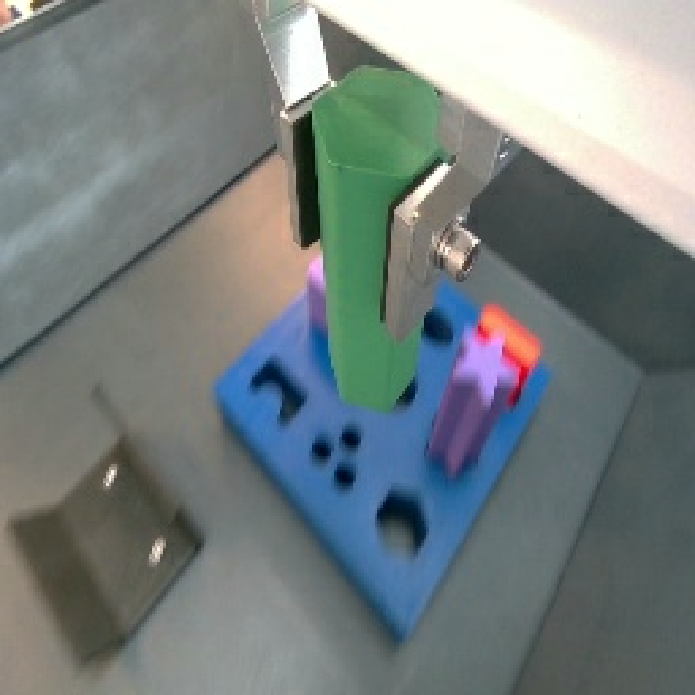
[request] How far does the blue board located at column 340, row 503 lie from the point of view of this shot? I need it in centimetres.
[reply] The camera is 34.7 centimetres from the blue board located at column 340, row 503.
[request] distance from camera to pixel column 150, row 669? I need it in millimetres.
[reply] Depth: 339 millimetres.
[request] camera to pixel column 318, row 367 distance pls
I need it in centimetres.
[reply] Its depth is about 40.2 centimetres.
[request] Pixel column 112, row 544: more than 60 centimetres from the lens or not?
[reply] No.
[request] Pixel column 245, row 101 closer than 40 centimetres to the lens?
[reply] No.
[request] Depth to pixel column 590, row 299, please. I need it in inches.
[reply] It's roughly 18.5 inches from the lens.
